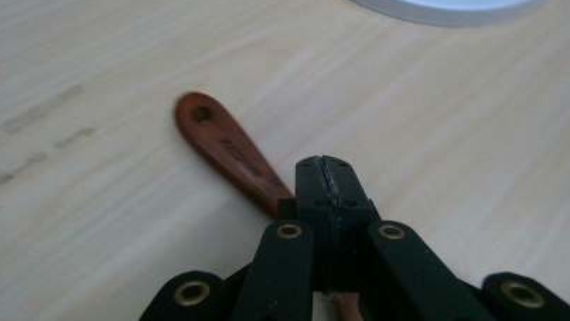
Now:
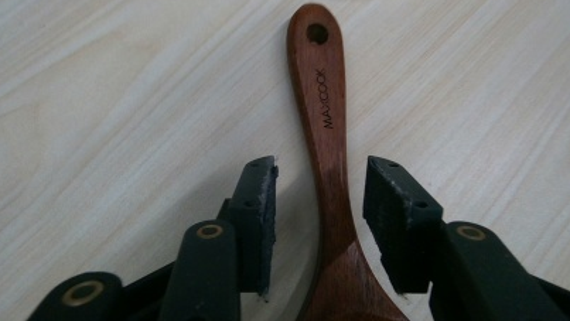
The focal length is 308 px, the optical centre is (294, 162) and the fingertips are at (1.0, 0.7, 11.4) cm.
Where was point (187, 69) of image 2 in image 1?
[315, 69]
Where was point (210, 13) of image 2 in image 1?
[331, 34]
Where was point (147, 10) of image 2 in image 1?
[286, 28]
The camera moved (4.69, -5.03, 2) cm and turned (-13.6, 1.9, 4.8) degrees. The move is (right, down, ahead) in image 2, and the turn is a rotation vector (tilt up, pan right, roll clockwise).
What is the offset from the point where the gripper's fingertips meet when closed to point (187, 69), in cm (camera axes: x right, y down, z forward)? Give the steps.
Match in image 1: (315, 69)
Lens distortion: small
Without the rotation = (315, 69) rotated by (13.6, -1.9, -4.8) degrees = (294, -20)
Parallax in x = 294 - 187 = 107 px
Pixels from centre = 294 - 294 = 0 px
Depth = (focal length * move right - pixels from centre * move ahead) / parallax = (308 * 4.69 - 0 * 2) / 107 = (1444.52 - 0) / 107 = 1444.52 / 107 = 13.5 cm
Right of the camera = (x - centre x) * depth / focal length = (187 - 294) * 13.5 / 308 = -4.7 cm
Down from the camera = (y - centre y) * depth / focal length = (69 - 162) * 13.5 / 308 = -4.1 cm
From the fingertips = (right, down, depth) - fingertips = (-4.7, -4.1, 13.5) - (1.0, 0.7, 11.4) = (-5.7, -4.8, 2.1) cm
Between the fingers? no
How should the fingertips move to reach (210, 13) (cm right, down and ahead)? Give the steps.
Match in image 1: (331, 34)
Lens distortion: small
Without the rotation = (331, 34) rotated by (13.6, -1.9, -4.8) degrees = (310, -65)
Parallax in x = 310 - 210 = 100 px
Pixels from centre = 310 - 294 = 16 px
Depth = (focal length * move right - pixels from centre * move ahead) / parallax = (308 * 4.69 - 16 * 2) / 100 = (1444.52 - 32) / 100 = 1412.52 / 100 = 14.1 cm
Right of the camera = (x - centre x) * depth / focal length = (210 - 294) * 14.1 / 308 = -3.8 cm
Down from the camera = (y - centre y) * depth / focal length = (13 - 162) * 14.1 / 308 = -6.8 cm
From the fingertips = (right, down, depth) - fingertips = (-3.8, -6.8, 14.1) - (1.0, 0.7, 11.4) = (-4.8, -7.5, 2.7) cm
Between the fingers? no
